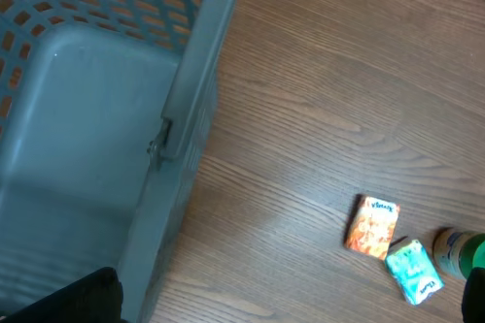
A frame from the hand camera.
If this photo were cropped to just its right half, would most of the basket at pixel (91, 86) survive the crop? no
If the goal is to get the basket at pixel (91, 86) nearer the photo's vertical midline, should I tap its right or left side? left
